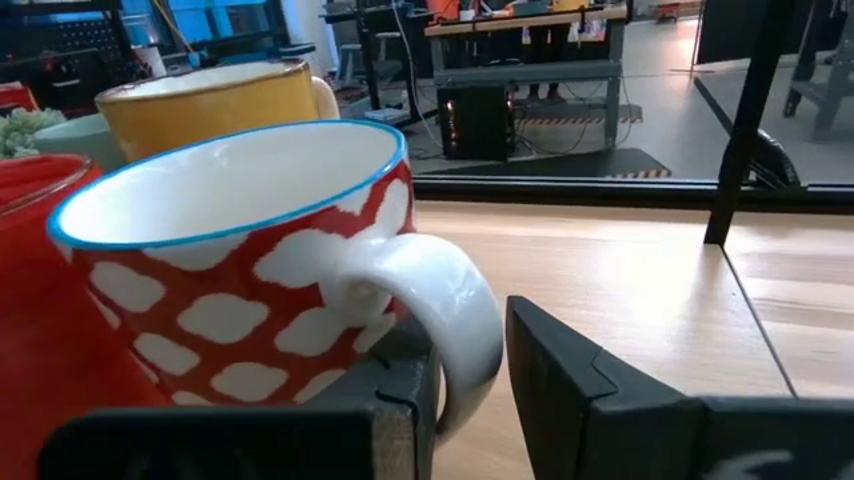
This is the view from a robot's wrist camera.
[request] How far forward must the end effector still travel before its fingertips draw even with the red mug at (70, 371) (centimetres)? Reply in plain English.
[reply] For the fingertips to be even with the red mug at (70, 371), the arm must advance 0.7 cm.
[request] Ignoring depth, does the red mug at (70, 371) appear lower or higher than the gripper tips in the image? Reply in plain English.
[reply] In the image, the red mug at (70, 371) appears lower than the gripper tips.
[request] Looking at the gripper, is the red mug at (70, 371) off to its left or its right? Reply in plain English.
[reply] Compared with the jaws, the red mug at (70, 371) is off to the left.
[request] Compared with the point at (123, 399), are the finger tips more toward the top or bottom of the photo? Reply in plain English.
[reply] The finger tips are closer to the top edge than the point at (123, 399).
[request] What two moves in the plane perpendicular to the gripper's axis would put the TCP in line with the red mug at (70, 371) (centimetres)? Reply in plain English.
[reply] In the gripper frame, pointing the fingers straight at the red mug at (70, 371) calls for a shift of 11.6 cm to the left and 2.3 cm down.
